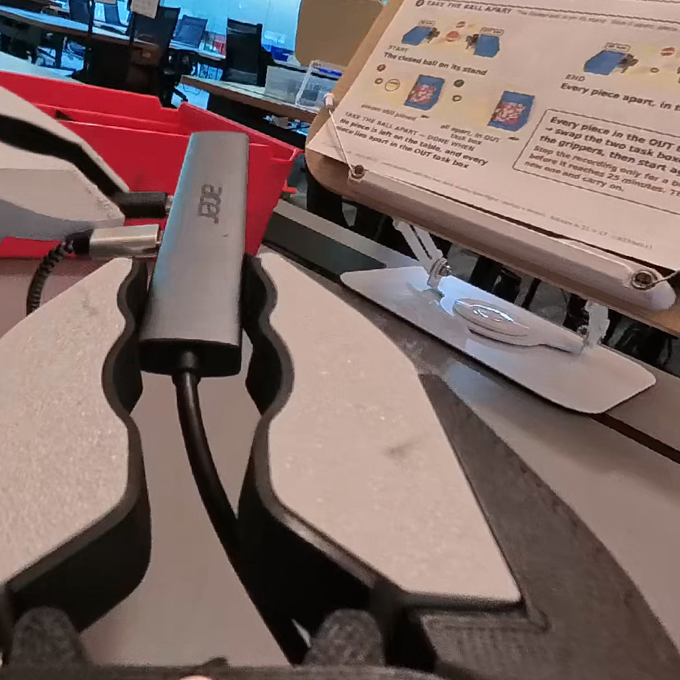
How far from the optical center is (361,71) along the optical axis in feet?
1.578

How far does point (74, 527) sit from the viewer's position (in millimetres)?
65

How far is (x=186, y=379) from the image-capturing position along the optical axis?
11.0cm

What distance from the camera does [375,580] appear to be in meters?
0.069

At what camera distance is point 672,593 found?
30.7cm

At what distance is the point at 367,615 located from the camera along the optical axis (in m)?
0.066

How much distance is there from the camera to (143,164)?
0.398 m

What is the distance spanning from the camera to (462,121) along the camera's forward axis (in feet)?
1.451

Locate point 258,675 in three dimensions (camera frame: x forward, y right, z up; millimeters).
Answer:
(54, -8, -30)

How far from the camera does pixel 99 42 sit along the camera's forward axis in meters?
3.046

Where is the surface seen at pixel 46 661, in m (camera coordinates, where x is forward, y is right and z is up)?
(0.053, -0.028, -0.031)
